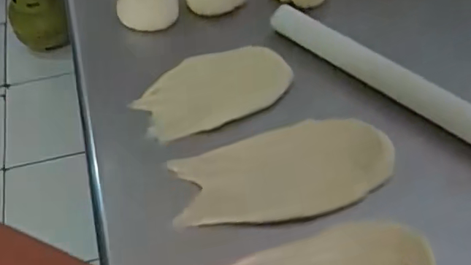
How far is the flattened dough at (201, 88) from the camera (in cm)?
54.9
